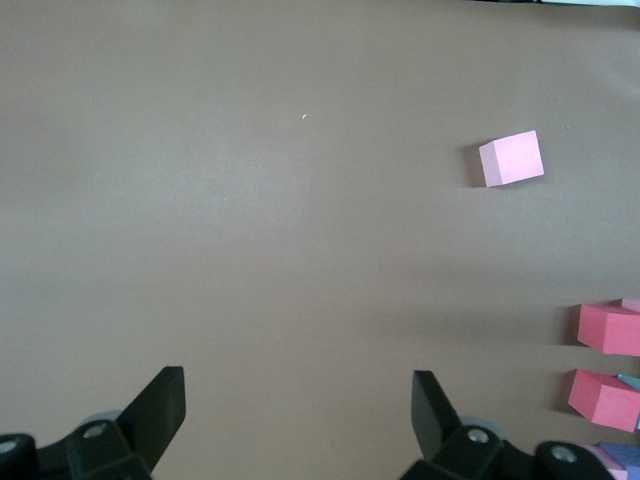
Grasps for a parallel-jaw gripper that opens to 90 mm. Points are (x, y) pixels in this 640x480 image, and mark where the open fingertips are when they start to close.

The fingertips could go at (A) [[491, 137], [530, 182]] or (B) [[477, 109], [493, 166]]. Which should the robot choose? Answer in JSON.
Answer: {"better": "A", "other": "finger_hits_object"}

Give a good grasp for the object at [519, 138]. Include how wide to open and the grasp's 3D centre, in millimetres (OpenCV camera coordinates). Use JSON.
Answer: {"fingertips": [[491, 137], [525, 186]], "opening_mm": 88, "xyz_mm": [273, -121, 567]}

